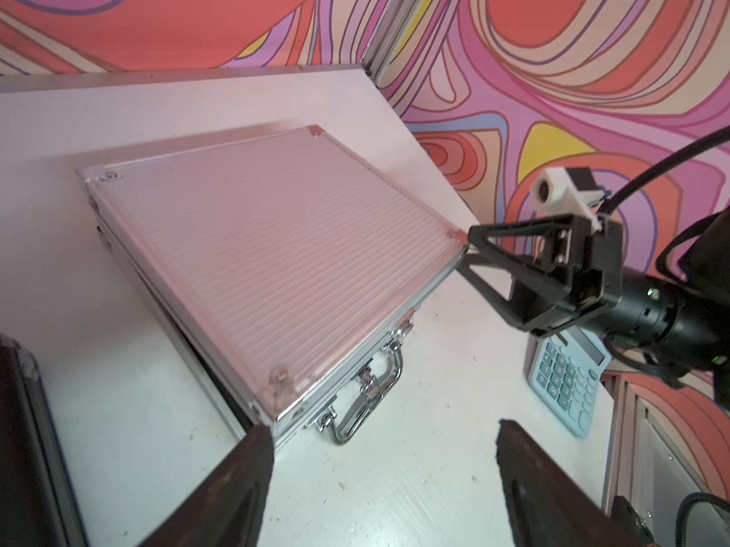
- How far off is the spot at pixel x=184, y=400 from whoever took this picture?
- The camera sees the spot at pixel x=184, y=400 at a depth of 231 mm.
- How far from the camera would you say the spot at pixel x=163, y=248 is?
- The z-distance from the camera to the spot at pixel x=163, y=248 is 182 mm.
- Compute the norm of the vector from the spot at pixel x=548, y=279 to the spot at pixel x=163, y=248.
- The spot at pixel x=548, y=279 and the spot at pixel x=163, y=248 are 260 mm apart.
